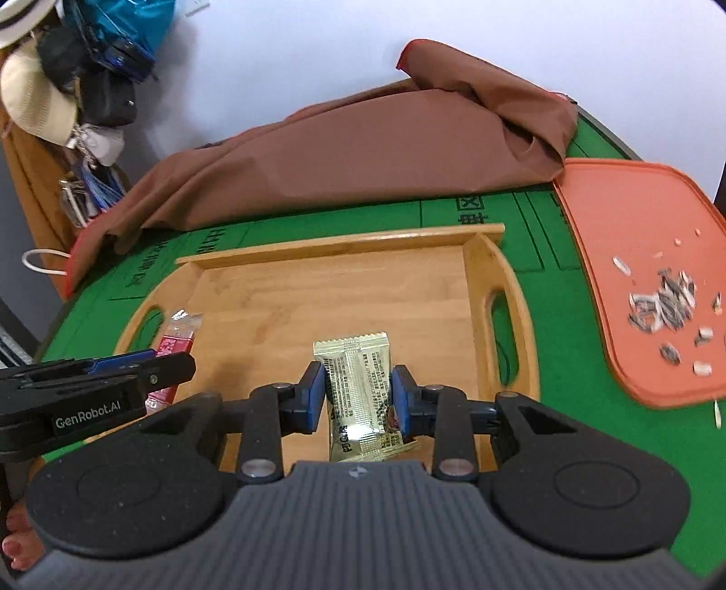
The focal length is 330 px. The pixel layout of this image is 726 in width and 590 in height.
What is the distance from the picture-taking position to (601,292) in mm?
248

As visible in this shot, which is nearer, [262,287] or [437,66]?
[262,287]

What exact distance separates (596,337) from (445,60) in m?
0.502

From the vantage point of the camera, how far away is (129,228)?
452mm

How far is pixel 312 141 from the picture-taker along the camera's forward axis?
0.436 meters

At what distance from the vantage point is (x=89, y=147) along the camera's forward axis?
56.7 cm

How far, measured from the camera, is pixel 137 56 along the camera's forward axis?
1.709 ft

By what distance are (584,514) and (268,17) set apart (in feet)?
3.301

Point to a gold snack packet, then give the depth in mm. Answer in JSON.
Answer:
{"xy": [359, 390], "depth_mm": 136}

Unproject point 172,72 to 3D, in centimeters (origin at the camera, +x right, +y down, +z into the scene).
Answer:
(-57.3, -66.8, 76.9)

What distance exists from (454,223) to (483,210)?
4.3 cm

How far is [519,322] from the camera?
8.18 inches

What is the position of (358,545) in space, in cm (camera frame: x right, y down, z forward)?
(0.0, 3.7, 3.9)

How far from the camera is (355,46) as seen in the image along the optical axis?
0.703 m

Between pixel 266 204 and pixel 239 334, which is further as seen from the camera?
pixel 266 204

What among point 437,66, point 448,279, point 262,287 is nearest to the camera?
point 448,279

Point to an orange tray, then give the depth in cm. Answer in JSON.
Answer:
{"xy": [645, 254], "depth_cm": 25.6}

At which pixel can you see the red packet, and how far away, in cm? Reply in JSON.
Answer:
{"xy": [179, 336], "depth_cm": 20.9}

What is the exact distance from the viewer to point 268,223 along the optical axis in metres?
0.447

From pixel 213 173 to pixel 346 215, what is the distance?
0.686ft
